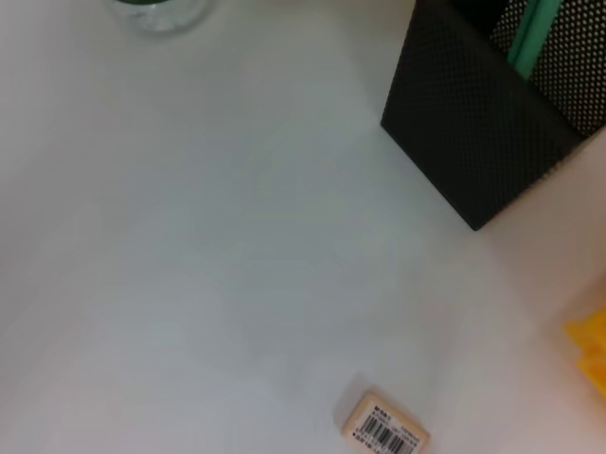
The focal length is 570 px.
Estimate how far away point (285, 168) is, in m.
0.280
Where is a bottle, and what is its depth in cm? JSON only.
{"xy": [158, 16], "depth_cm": 28.2}
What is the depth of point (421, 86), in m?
0.223
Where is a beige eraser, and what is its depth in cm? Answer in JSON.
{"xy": [377, 429], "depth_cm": 23.9}
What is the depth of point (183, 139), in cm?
28.4
